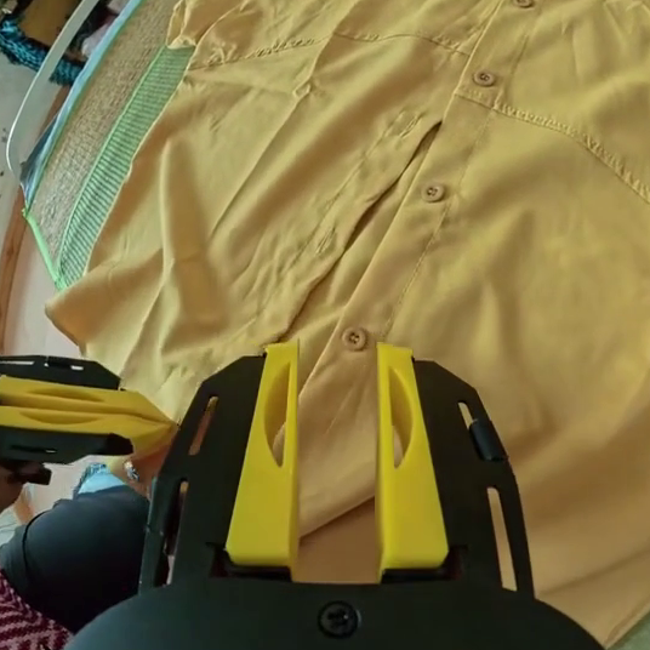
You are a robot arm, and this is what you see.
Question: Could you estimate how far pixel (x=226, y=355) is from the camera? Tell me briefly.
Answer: Looks like 9 inches.

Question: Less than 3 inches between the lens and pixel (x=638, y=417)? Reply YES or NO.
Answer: NO

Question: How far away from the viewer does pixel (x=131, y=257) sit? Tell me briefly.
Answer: Its depth is about 13 inches.

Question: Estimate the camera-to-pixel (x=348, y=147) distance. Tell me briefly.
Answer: I'd estimate 9 inches.

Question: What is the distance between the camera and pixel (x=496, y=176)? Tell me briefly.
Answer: The depth is 7 inches.

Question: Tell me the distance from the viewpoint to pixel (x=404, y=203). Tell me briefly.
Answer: 8 inches or so.

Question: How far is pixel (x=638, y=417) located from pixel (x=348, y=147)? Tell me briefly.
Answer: Somewhere around 10 inches.

